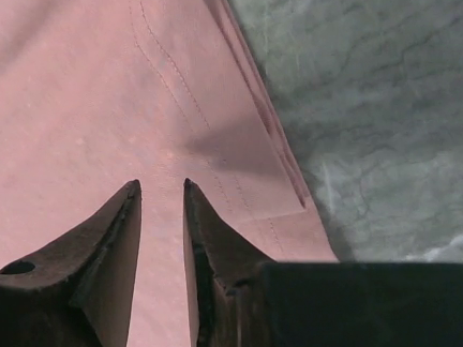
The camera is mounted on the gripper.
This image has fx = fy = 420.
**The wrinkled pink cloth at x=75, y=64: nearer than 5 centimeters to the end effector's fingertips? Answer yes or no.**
No.

